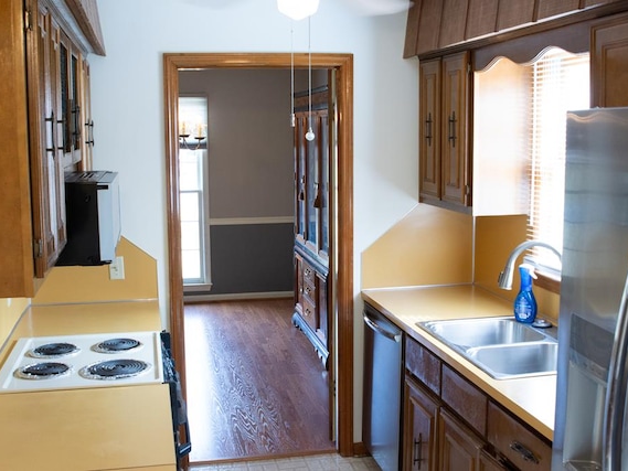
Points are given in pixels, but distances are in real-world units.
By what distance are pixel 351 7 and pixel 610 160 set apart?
7.67 ft

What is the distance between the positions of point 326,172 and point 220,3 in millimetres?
1762

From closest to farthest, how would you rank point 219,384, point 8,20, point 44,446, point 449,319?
point 8,20, point 44,446, point 449,319, point 219,384

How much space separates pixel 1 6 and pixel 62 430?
3.90 ft

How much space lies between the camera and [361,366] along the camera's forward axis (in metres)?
4.14

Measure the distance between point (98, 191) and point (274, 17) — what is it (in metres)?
1.62

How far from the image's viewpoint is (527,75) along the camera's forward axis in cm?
352

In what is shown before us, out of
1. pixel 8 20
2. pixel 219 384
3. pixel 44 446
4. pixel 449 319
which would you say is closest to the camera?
pixel 8 20

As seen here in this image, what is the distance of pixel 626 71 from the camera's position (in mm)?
2342

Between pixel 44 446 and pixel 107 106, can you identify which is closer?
pixel 44 446

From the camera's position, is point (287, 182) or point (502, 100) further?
point (287, 182)

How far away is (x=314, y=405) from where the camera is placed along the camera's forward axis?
4903 mm

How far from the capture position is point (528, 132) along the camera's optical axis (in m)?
3.58

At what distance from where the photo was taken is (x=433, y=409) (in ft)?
10.4

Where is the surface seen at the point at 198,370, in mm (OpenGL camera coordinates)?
(-794, -923, -5644)

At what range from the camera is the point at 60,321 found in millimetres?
3576

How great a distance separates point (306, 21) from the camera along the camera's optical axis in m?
3.83

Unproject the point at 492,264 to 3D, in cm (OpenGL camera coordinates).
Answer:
(87, -14, -401)

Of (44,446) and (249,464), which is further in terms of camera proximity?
(249,464)

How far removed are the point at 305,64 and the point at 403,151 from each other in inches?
25.3

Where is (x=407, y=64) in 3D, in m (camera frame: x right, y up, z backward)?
(0.45, 0.82, -3.96)

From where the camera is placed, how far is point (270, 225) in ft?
25.5

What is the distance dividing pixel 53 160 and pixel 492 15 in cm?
169
